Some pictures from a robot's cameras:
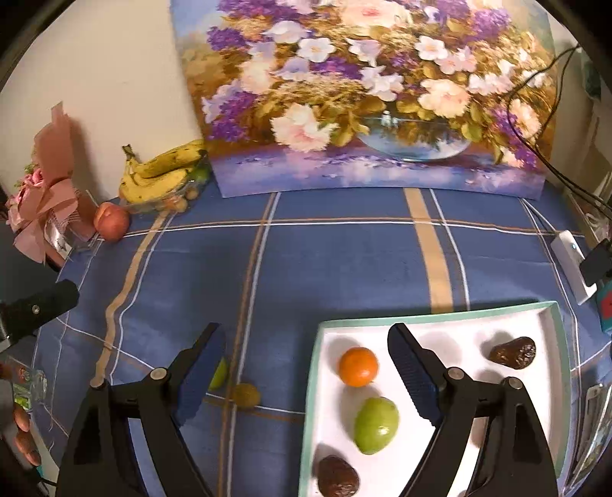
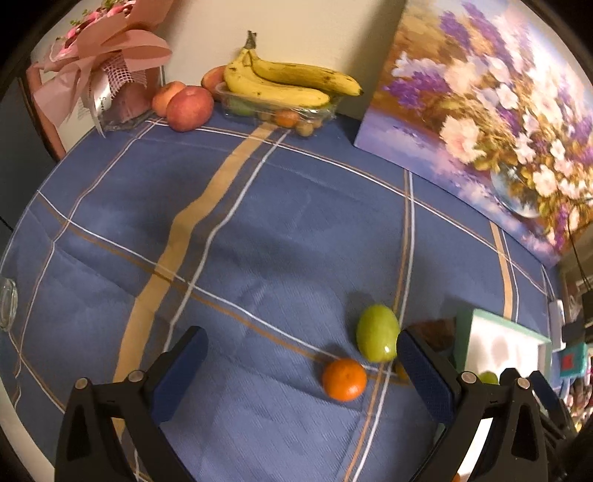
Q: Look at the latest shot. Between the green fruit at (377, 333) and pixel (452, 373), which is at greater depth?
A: the green fruit at (377, 333)
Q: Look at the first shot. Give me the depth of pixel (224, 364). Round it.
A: 21 centimeters
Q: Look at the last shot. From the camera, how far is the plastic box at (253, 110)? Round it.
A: 28 centimeters
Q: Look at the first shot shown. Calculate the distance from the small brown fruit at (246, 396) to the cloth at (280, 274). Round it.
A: 14 centimeters
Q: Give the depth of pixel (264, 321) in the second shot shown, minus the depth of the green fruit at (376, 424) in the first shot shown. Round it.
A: 5 centimeters
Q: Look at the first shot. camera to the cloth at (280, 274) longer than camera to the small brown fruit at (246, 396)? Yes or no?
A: yes
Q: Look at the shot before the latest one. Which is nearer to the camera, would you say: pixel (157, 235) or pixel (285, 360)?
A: pixel (285, 360)
